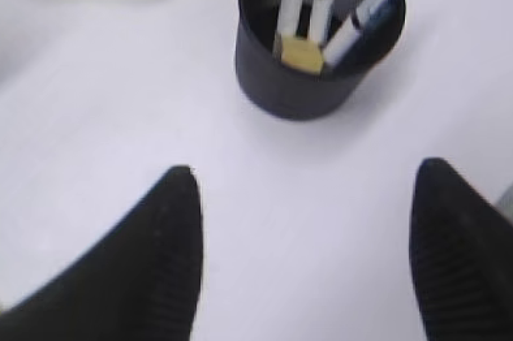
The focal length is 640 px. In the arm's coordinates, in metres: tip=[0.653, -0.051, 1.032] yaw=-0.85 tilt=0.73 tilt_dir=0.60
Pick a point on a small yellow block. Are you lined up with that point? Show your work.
Small yellow block: at (302, 55)
Going straight down, the gripper lands at: (254, 254)
Error right in the picture ≈ 0.022 m
Error up in the picture ≈ 0.102 m
Picture right, in the arm's axes = (cos(yaw), sin(yaw)) = (cos(-0.85), sin(-0.85)) = (0.660, -0.751)
Picture up, in the arm's axes = (-sin(yaw), cos(yaw)) = (0.751, 0.660)
Move = error right × picture right + error up × picture up = 0.022 × (0.660, -0.751) + 0.102 × (0.751, 0.660) = (0.091, 0.051) m
Goal = tip + move = (0.653, -0.051) + (0.091, 0.051) = (0.744, 0.000) m
Length of the move = √(0.091² + 0.051²) = 0.104 m
Lined up (within 0.02 m)? 0.104 ≥ 0.02, so no
